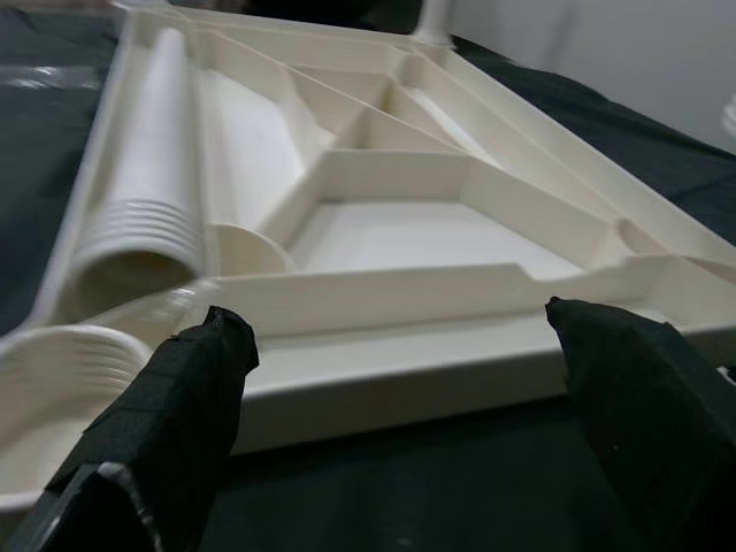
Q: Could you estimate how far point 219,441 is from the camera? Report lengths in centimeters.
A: Maybe 8cm.
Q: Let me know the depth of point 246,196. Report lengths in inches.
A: 10in or so.
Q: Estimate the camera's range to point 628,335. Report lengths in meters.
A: The camera is 0.08m from point 628,335.
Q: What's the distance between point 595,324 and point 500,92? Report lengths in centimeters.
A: Around 36cm, point to point.
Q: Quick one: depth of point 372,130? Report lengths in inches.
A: Approximately 13in.
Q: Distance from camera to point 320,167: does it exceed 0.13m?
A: Yep.
